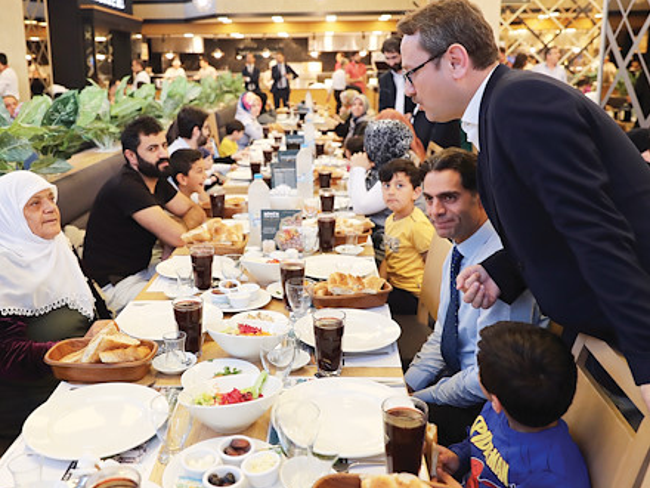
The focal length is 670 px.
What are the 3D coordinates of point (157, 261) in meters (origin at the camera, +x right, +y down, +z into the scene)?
(-0.93, 0.09, 3.63)

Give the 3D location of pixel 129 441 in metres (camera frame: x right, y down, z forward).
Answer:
(-0.42, 0.42, 1.39)

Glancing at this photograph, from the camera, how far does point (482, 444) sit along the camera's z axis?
165 centimetres

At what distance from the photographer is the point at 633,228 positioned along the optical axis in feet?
4.75

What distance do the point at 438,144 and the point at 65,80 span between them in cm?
1091

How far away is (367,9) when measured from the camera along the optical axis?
1874 centimetres

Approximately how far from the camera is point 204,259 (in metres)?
2.33

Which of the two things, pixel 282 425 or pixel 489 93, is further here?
pixel 489 93

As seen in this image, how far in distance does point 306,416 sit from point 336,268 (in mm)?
1453

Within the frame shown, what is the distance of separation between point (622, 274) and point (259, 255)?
5.33 feet

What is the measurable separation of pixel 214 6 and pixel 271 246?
17.9 meters

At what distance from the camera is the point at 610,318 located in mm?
1300

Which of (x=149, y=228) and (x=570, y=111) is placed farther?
(x=149, y=228)

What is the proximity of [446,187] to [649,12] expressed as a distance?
4.62 m

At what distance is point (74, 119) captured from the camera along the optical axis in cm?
421

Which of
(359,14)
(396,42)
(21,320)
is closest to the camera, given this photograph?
(21,320)

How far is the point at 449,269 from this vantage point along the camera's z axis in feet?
7.68

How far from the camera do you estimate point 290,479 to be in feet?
4.04

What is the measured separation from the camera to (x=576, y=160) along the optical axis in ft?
4.48

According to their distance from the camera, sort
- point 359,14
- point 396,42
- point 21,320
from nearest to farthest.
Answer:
point 21,320 → point 396,42 → point 359,14

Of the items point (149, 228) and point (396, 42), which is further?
point (396, 42)

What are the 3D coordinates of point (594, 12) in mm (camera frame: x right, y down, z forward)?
(5438, -4680, 13912)

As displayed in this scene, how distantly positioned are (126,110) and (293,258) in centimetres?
368
